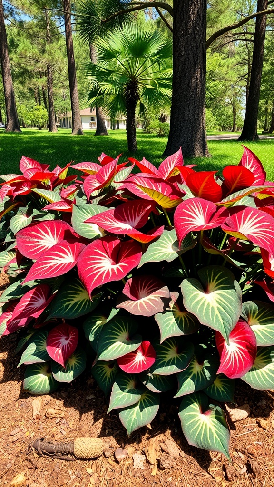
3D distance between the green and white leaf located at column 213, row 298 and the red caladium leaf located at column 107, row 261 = 14in.
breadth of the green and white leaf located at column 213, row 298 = 7in.
